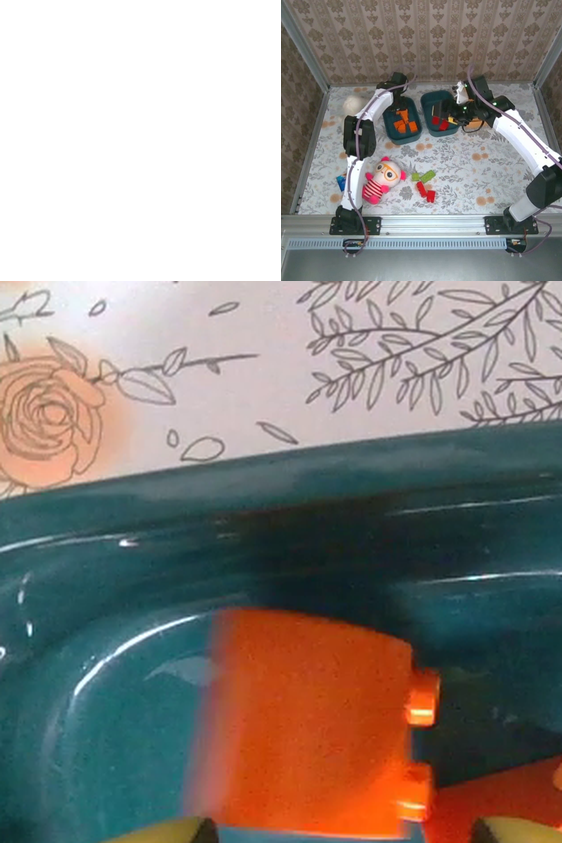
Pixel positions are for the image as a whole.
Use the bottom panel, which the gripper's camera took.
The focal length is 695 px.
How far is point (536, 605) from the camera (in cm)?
13.0
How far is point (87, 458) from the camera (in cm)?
13.9
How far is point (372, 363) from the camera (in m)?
0.136
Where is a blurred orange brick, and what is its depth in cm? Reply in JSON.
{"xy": [310, 746], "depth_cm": 11.6}
